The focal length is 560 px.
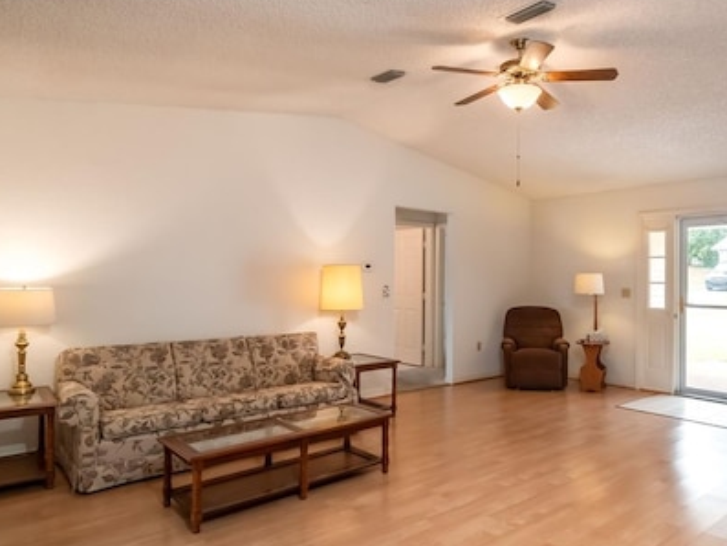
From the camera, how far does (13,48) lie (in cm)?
341

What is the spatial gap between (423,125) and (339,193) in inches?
41.5

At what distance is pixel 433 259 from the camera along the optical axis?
701 cm

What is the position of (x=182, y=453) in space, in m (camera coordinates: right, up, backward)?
(-0.92, -0.95, -3.13)

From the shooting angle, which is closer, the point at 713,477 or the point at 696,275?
the point at 713,477

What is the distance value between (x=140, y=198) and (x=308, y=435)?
243 centimetres

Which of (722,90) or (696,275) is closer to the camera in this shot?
(722,90)

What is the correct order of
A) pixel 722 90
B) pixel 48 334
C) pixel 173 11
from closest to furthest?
pixel 173 11 < pixel 722 90 < pixel 48 334

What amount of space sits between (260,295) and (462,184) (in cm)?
281

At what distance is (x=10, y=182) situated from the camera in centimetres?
425

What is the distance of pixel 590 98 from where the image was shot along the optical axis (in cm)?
402

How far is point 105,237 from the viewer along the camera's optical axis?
4556mm

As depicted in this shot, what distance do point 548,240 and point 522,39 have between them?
4.37m

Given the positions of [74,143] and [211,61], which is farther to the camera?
[74,143]

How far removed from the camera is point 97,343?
454cm

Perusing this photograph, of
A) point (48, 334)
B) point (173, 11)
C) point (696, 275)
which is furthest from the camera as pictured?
point (696, 275)

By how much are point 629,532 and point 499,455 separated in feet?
4.37

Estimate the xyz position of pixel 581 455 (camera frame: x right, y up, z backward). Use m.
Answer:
(1.61, -1.34, -3.94)

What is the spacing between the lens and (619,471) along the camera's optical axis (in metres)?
3.57

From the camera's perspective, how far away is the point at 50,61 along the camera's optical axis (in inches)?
142

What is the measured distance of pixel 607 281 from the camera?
6.39m

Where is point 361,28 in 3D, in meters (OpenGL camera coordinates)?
(0.01, 1.36, -3.18)

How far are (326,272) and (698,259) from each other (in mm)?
3970
